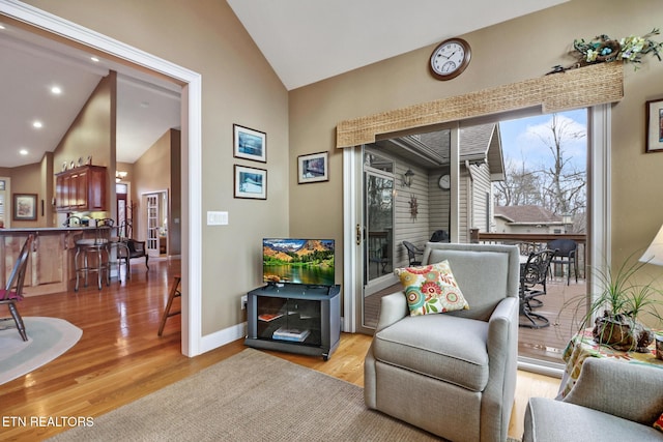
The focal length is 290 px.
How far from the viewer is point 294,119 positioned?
11.0 ft

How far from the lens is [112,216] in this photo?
5.84 metres

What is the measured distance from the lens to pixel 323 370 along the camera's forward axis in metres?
2.22

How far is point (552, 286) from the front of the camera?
2.55 m

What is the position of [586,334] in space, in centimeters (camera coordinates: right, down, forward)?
(131, 58, 148)

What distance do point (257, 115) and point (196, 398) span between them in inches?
99.8

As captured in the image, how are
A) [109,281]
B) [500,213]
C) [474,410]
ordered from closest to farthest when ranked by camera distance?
[474,410]
[500,213]
[109,281]

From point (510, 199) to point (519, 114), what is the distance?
2.20 ft

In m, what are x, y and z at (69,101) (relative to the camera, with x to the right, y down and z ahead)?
(-5.86, -2.67, 6.47)

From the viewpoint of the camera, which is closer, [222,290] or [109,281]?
[222,290]

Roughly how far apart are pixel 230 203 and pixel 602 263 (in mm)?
2933

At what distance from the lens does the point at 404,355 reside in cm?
158

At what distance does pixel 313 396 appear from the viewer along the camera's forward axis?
187cm

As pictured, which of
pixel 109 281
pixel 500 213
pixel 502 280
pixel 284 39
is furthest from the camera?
pixel 109 281

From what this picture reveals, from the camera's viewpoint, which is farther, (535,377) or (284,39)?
(284,39)

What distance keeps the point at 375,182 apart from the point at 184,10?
2.36 meters

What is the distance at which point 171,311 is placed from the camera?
3.62 meters

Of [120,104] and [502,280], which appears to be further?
[120,104]

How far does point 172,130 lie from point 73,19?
7457 mm

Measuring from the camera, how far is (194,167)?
246 cm

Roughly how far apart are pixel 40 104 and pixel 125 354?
705 centimetres

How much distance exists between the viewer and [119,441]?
1476mm

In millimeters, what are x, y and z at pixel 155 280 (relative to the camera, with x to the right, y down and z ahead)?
(-3415, 1148, 5621)
